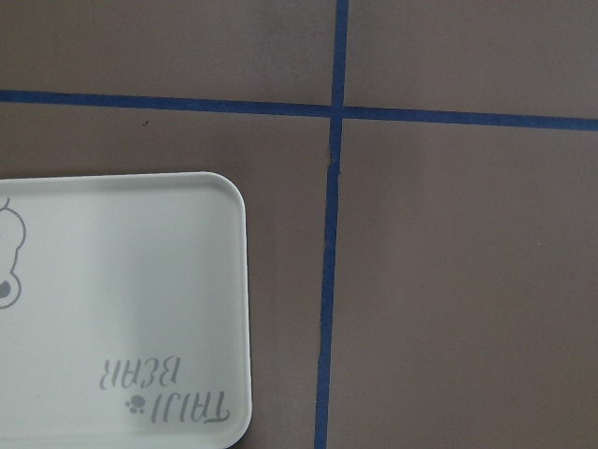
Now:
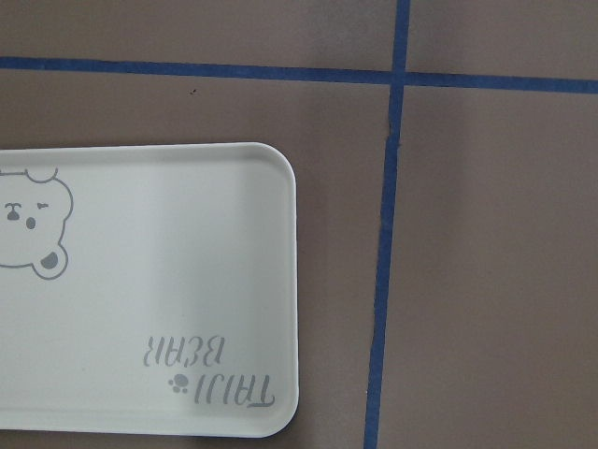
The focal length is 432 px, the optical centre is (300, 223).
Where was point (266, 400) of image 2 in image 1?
[221, 415]
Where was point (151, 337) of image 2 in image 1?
[107, 360]
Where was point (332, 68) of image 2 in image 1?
[276, 102]
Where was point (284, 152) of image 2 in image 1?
[233, 180]
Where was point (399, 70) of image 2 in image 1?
[338, 105]
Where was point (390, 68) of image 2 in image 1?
[329, 103]
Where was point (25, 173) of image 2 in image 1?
out of view
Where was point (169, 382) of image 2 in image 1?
[126, 403]
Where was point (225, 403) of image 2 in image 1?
[182, 421]
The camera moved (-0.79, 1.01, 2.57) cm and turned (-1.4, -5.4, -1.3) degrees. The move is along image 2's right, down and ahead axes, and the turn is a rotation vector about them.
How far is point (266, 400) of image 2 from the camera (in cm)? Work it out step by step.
Same point in image 1: (221, 415)
Lens distortion: small
Corrected for the turn = (221, 415) rotated by (1.4, 5.4, 1.3) degrees = (259, 399)
Parallax in x = 259 - 266 = -7 px, too small to triangulate
Estimated depth ~ 33.4 cm
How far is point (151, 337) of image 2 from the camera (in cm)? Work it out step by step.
Same point in image 1: (107, 360)
Lens distortion: small
Corrected for the turn = (107, 360) rotated by (1.4, 5.4, 1.3) degrees = (152, 340)
Parallax in y = 340 - 337 = 3 px, too small to triangulate
Estimated depth ~ 34.2 cm
